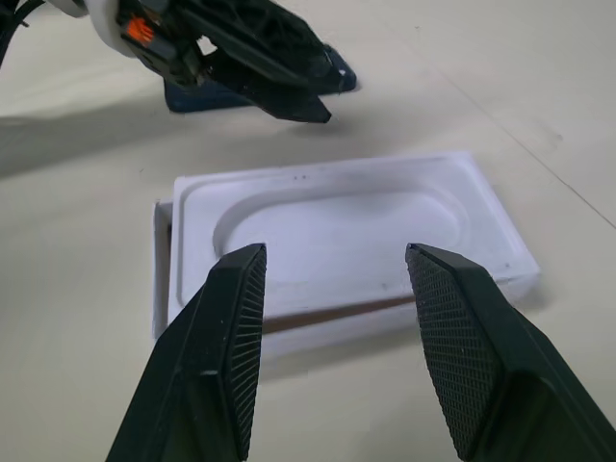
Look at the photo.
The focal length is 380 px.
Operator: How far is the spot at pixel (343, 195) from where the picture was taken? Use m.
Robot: 0.237 metres
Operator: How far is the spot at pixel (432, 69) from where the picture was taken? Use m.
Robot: 0.375 metres
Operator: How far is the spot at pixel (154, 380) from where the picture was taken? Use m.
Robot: 0.060 metres
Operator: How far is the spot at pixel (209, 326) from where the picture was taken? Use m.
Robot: 0.065 metres
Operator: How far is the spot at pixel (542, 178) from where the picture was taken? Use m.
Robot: 0.270 metres
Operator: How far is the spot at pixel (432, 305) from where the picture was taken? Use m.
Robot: 0.084 metres
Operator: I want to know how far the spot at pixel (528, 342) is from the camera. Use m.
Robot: 0.061 metres
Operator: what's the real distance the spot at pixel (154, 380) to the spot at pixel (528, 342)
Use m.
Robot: 0.061 metres
